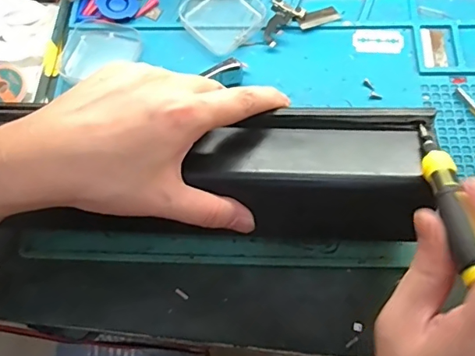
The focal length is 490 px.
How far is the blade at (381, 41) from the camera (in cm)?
43.1
